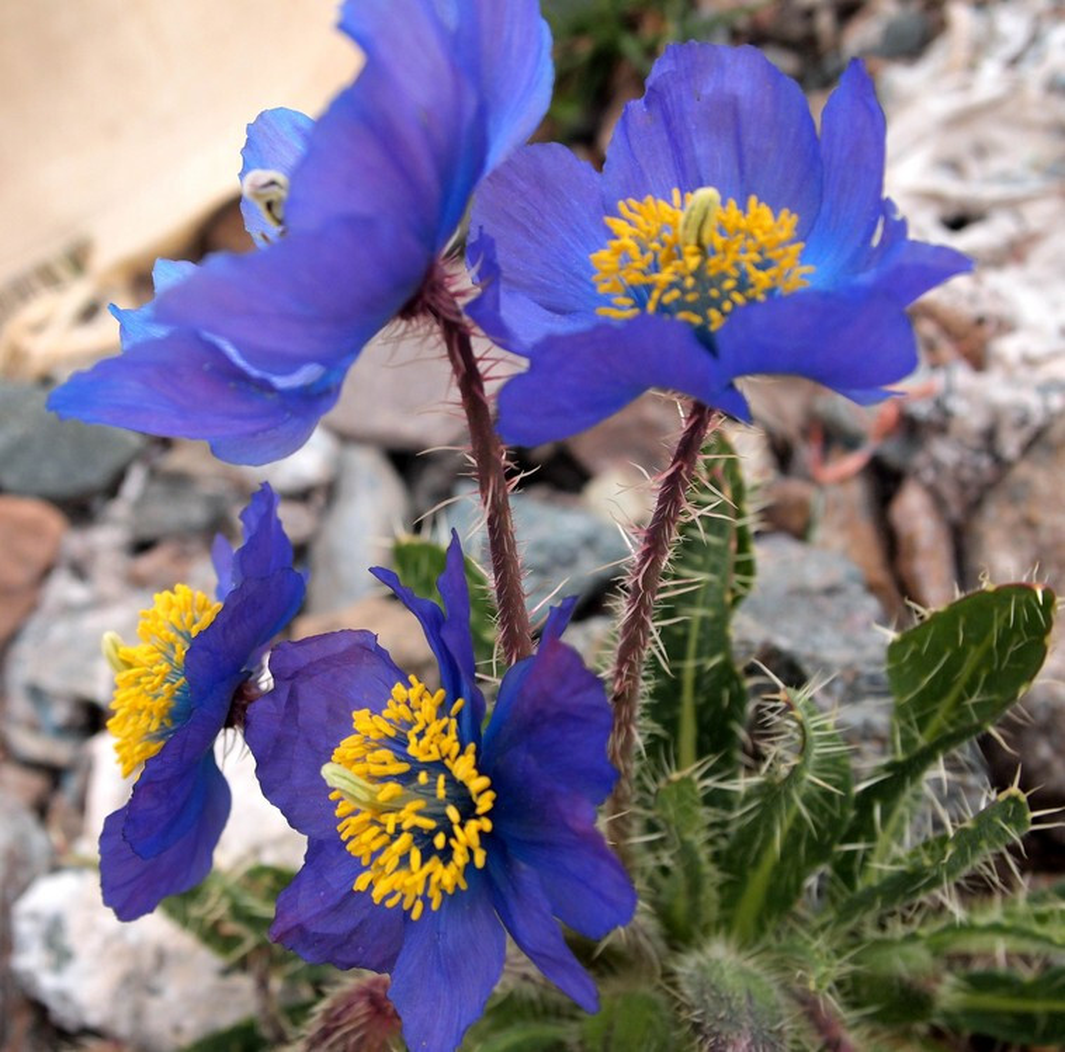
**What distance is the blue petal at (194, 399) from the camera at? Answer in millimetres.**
I'd say 204 mm.

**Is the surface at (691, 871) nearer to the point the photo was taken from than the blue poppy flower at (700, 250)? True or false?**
False

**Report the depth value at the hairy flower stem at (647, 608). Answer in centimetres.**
It's about 22.8 cm away.

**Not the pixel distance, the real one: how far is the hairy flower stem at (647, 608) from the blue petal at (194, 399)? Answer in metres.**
Estimated: 0.066 m.

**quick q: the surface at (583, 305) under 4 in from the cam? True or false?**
False

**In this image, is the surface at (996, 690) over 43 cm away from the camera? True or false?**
False

